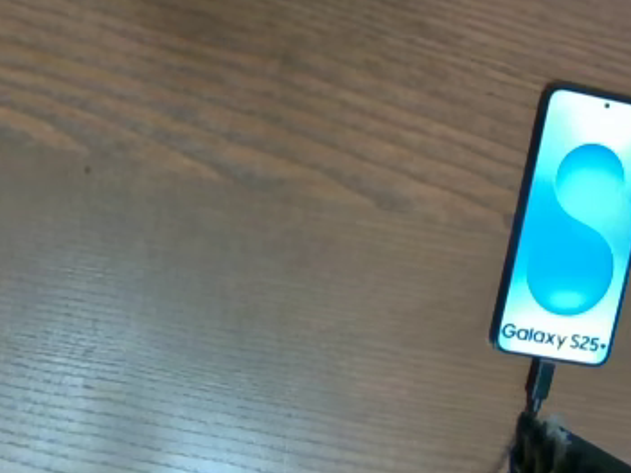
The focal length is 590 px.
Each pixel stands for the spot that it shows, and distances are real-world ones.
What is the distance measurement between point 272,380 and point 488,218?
0.157m

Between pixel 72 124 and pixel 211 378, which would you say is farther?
pixel 211 378

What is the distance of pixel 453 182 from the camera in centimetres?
34.9

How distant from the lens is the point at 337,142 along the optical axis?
331 mm

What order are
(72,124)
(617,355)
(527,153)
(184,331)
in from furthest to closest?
1. (617,355)
2. (527,153)
3. (184,331)
4. (72,124)

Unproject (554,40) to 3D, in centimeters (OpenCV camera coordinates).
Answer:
(13.7, -11.3, 35.7)

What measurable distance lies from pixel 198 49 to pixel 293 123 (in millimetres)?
65

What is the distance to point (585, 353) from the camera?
369mm

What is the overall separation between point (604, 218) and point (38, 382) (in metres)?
0.338

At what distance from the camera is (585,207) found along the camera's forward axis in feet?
1.184

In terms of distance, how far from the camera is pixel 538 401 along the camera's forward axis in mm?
372

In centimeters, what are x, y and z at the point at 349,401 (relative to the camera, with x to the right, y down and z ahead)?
(1.9, 9.7, 34.5)

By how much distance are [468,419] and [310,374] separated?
0.103 metres

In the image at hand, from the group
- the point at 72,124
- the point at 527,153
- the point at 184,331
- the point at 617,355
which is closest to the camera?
the point at 72,124

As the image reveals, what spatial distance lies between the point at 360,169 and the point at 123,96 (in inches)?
5.36

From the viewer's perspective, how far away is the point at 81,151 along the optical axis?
0.979 ft

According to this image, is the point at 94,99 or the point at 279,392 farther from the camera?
the point at 279,392

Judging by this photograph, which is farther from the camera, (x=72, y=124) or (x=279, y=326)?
(x=279, y=326)

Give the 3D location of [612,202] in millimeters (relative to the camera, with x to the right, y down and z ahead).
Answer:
(172, -20, 364)

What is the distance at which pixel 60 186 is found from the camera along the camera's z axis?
0.297 m

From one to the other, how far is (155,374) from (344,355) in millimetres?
109

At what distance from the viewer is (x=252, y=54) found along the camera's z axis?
31.6 centimetres

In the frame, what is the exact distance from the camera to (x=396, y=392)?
1.154 ft
